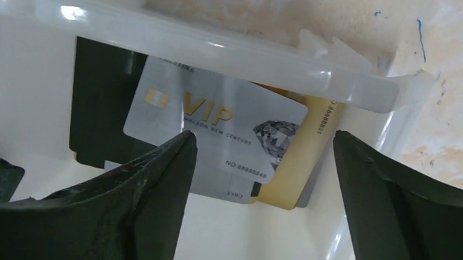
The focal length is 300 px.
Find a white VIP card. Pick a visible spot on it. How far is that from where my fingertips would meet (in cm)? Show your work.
Where the fingertips would meet: pixel (266, 135), depth ≈ 14.9 cm
White VIP card: pixel (242, 119), depth ≈ 16.2 cm
Forward = object depth - fingertip depth = 16.2 - 14.9 = 1.3 cm
Right of the fingertips ≈ -1.3 cm
Down from the fingertips ≈ -0.7 cm
Distance = √(forward² + right² + down²) = √(1.3² + (-1.3)² + (-0.7)²) = 2.0 cm
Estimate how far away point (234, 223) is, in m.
0.202
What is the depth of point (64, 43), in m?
0.157
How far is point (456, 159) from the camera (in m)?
0.189
